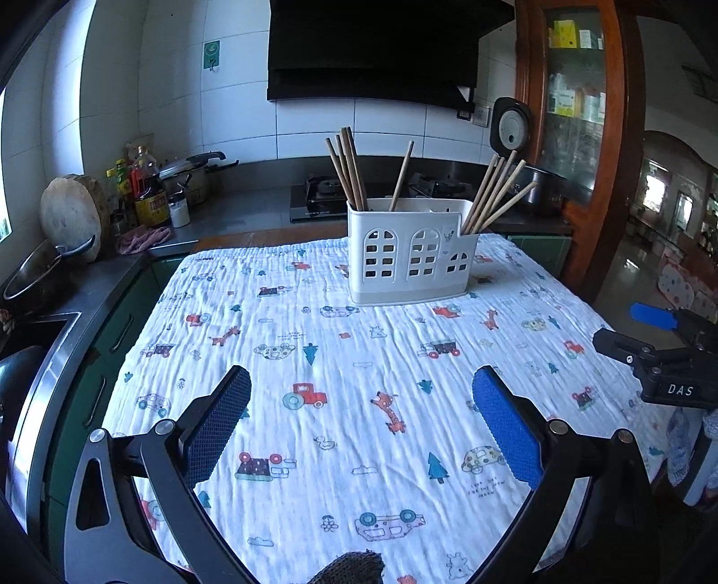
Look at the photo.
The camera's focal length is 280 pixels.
Question: the white utensil caddy at (411, 256) vs the steel counter at (233, 216), which is further away
Use a full sentence.
Answer: Between the white utensil caddy at (411, 256) and the steel counter at (233, 216), the object deeper in the scene is the steel counter.

Question: Is the spot at (329, 382) nearer than 10 centimetres to the camera or not? (Y/N)
Answer: N.

Question: From where this photo was taken, how far away is the spot at (224, 318) (centimeters)? Use a full sentence.
Answer: The depth of the spot at (224, 318) is 37.1 centimetres.

Question: Let me know the depth of the spot at (370, 390). In centimeters, please. Use a full sentence.
Answer: The spot at (370, 390) is at a depth of 28.3 centimetres.

Question: Does the spot at (296, 108) or the spot at (327, 253) sit farther from the camera? Use a full sentence.
Answer: Between the spot at (296, 108) and the spot at (327, 253), the more distant from the lens is the spot at (296, 108).

Question: Can you tell me whether the spot at (348, 64) or the spot at (454, 372) is closer to the camera? Use a full sentence.
Answer: The nearer to the camera, of the spot at (348, 64) and the spot at (454, 372), is the spot at (454, 372).

